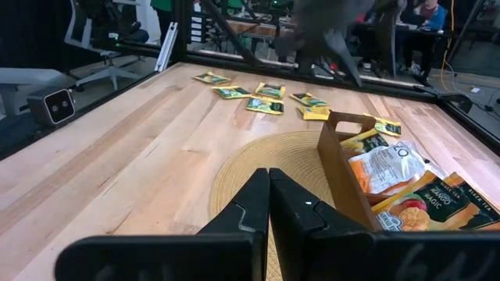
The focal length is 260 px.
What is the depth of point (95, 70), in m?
2.864
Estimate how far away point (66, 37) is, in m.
2.331
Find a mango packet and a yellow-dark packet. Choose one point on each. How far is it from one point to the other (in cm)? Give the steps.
Mango packet: at (268, 105), depth ≈ 53.1 cm
Yellow-dark packet: at (369, 140), depth ≈ 32.8 cm
Offset across the image ≈ 13.6 cm
Depth offset = 53.1 − 32.8 = 20.3 cm
Total distance = √(offset across the image² + depth offset²) = √(13.6² + 20.3²) = 24.4 cm
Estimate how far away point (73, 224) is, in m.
0.244
